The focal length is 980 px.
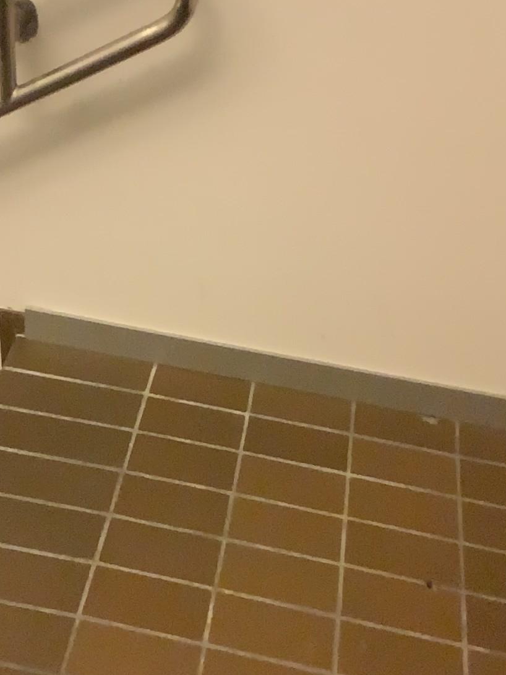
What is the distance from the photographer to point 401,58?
5.07 feet

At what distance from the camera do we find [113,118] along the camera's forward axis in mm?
1677

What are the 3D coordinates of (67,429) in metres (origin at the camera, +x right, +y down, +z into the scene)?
(-0.36, 0.18, 1.86)

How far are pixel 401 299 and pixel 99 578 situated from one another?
2.45ft

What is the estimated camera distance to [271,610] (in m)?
1.61

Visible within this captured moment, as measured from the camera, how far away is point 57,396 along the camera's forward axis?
1.92m

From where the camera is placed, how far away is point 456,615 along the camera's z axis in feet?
5.45

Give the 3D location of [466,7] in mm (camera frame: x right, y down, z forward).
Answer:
(311, -484, 1477)

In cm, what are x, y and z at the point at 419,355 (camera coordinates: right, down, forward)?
(32, 4, 193)

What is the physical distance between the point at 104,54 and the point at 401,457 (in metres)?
0.93

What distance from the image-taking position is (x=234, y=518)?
1.75 metres

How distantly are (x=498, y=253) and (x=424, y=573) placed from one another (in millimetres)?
572

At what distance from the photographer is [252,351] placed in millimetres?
1973

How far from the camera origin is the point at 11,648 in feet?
4.89

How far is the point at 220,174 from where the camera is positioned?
1.73 meters
